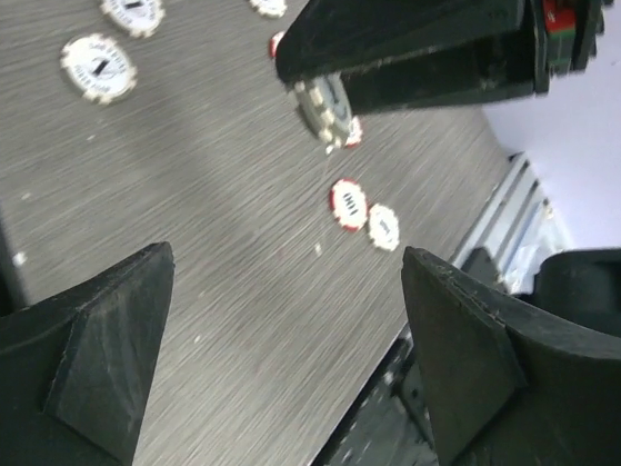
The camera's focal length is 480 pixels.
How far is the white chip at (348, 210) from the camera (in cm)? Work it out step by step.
Physical span ≈ 4.0 cm
Edges: (348, 179), (348, 229)
Span in the image = 229 - 179 = 50 px
Distance = focal length · physical span / span in the image = 480 · 4.0 / 50 = 38.4 cm
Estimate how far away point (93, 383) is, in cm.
9.2
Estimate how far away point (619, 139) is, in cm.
54.9
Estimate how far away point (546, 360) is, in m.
0.066
